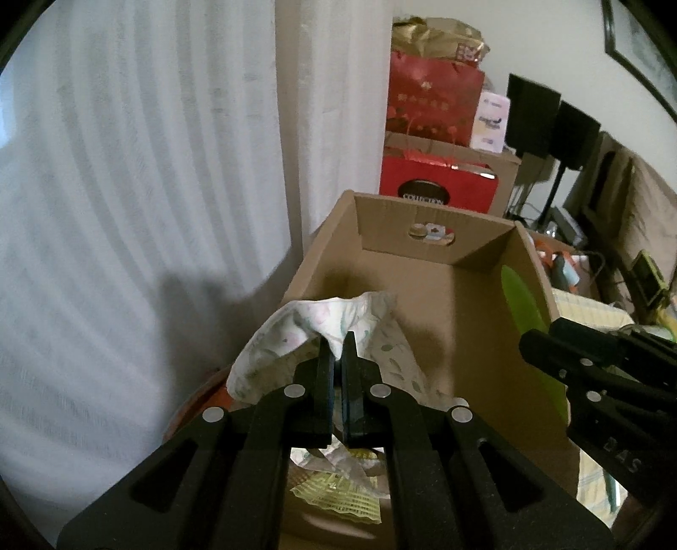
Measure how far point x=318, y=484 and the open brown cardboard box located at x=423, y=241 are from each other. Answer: 29.8 centimeters
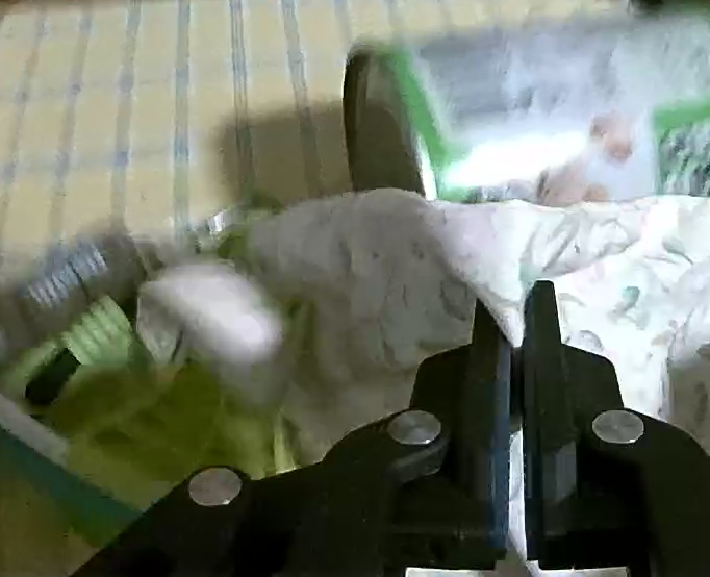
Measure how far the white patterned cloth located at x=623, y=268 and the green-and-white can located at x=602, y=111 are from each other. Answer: 6.4 centimeters
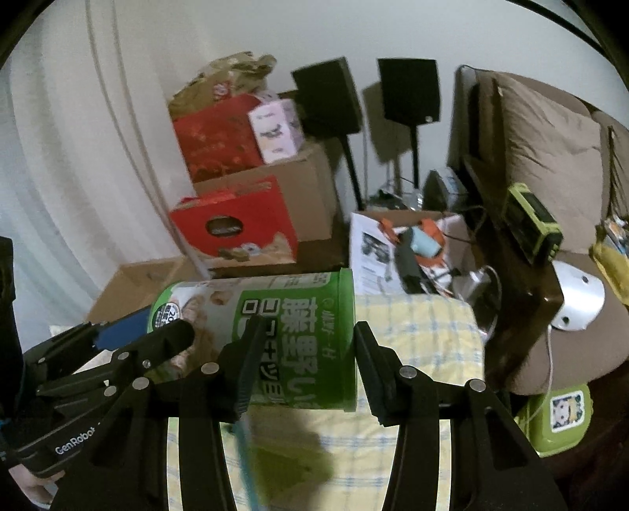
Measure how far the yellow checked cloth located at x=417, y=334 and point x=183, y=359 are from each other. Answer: 25.5 centimeters
